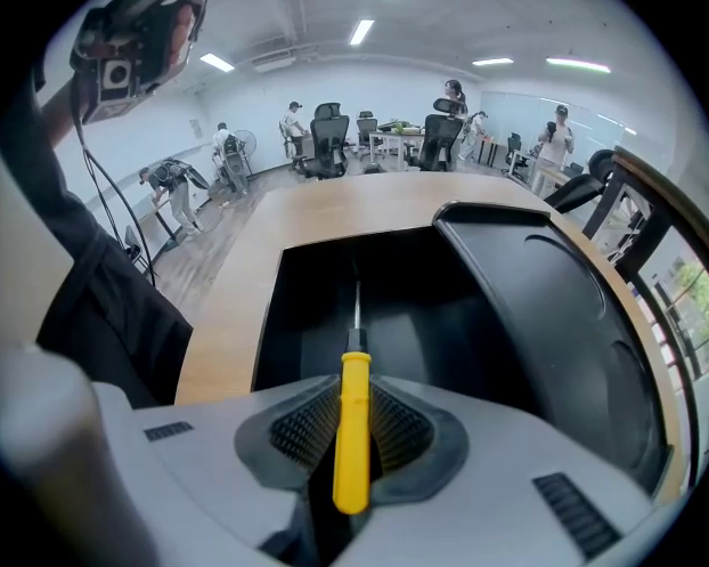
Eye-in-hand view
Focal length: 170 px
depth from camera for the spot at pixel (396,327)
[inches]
5.5in
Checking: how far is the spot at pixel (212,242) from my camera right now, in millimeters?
1872mm
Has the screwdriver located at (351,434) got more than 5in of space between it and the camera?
no
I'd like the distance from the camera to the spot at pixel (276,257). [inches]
8.7in
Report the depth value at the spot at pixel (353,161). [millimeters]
3551mm
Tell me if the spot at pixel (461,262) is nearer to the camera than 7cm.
no
